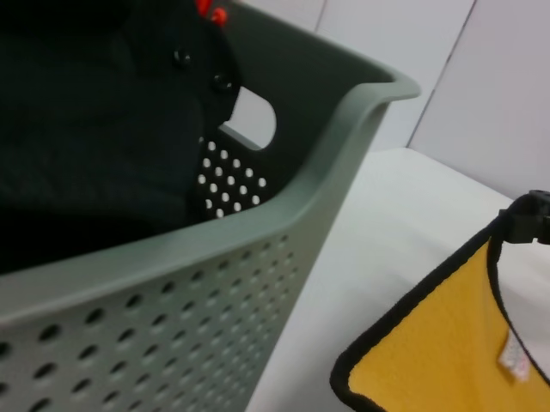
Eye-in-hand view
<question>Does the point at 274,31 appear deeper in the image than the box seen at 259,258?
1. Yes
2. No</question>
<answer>1</answer>
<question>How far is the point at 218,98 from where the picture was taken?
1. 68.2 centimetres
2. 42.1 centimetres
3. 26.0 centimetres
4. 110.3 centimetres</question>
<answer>3</answer>
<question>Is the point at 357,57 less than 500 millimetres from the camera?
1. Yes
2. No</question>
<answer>1</answer>
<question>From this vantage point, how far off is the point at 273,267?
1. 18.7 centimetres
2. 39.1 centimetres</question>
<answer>1</answer>
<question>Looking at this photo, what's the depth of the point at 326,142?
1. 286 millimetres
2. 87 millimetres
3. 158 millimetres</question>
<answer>3</answer>
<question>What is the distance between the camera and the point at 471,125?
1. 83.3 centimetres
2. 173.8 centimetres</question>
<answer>1</answer>
